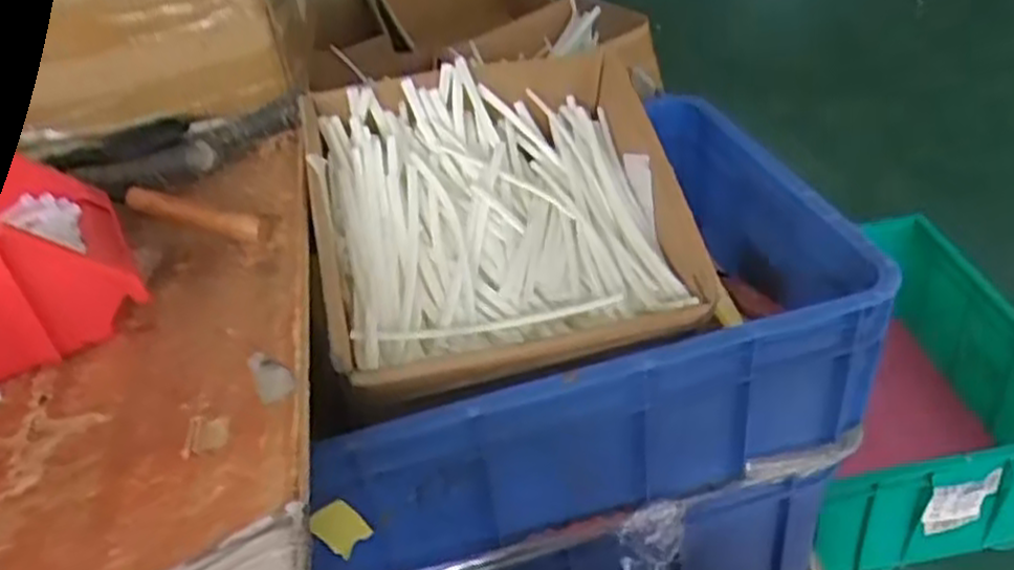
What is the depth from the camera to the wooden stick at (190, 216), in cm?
68.8
